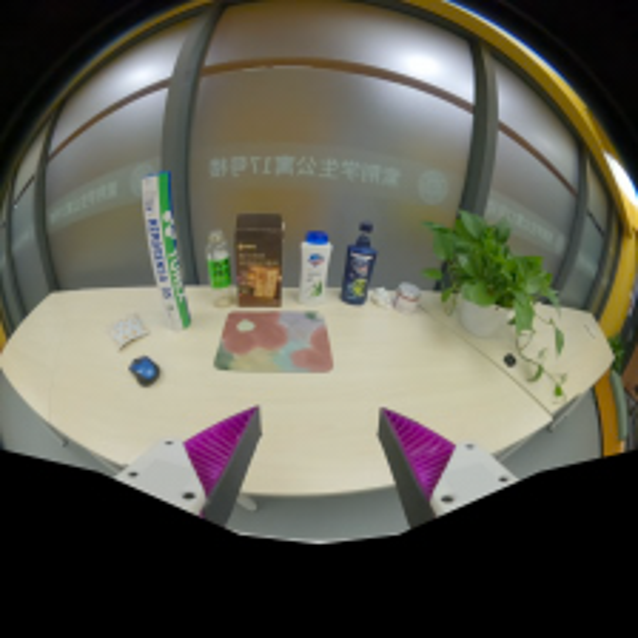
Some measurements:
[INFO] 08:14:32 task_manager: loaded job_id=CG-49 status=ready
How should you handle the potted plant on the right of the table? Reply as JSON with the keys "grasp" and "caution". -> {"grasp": "hold it by the white pot, not the leaves", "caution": "keep it upright and avoid snagging the trailing stems"}
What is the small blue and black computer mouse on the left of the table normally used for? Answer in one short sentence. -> It is used to move the pointer and click on things on a computer.
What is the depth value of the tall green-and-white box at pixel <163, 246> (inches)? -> 16.9
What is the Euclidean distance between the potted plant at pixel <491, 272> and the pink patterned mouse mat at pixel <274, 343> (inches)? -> 23.4
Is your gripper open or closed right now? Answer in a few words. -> It is open.
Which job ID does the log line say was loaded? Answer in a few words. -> CG-49
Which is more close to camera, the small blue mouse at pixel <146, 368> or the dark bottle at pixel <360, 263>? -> small blue mouse
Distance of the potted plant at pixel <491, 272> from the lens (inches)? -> 21.5
